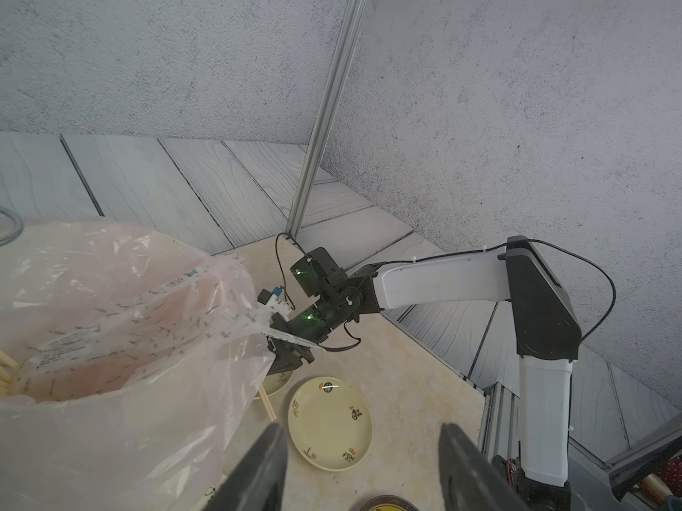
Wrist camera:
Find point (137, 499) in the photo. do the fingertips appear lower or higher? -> higher
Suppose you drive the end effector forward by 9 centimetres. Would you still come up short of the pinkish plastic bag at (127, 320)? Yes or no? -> yes
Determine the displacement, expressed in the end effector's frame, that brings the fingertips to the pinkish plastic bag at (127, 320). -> left 22.7 centimetres, down 8.2 centimetres, forward 17.1 centimetres
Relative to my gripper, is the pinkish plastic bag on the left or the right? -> left
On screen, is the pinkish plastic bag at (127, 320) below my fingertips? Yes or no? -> no
